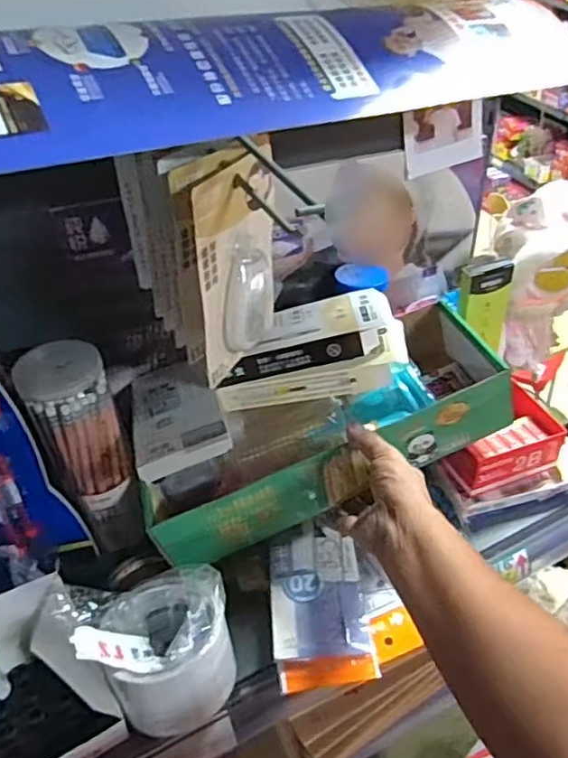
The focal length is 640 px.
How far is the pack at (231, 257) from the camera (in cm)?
47.7
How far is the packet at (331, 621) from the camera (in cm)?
57.3
